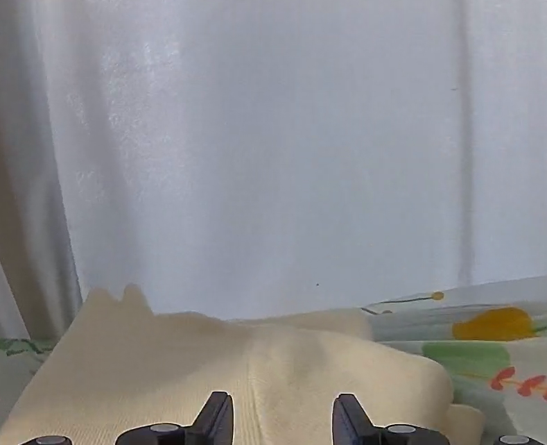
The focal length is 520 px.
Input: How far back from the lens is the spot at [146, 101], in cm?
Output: 36.9 centimeters
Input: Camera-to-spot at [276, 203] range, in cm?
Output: 40.4 centimeters
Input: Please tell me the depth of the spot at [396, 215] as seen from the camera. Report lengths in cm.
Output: 40.4 centimeters
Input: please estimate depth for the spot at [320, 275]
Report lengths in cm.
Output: 42.8 centimeters
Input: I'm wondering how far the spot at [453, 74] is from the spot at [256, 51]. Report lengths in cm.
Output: 14.4 centimeters
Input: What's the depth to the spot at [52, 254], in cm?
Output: 41.4 centimeters
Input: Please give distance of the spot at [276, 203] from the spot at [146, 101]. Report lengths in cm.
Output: 12.7 centimeters
